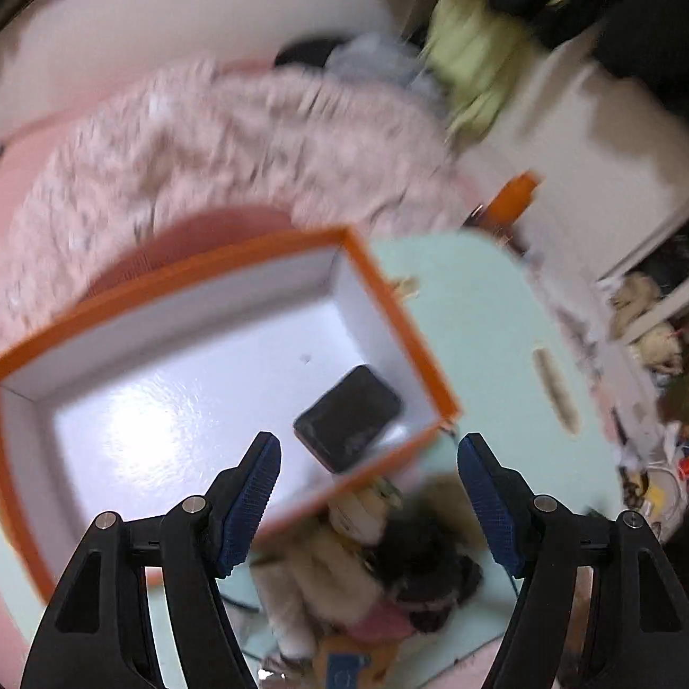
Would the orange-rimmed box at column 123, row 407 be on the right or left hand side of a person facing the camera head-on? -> Right.
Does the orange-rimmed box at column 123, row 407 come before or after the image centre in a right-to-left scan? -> After.
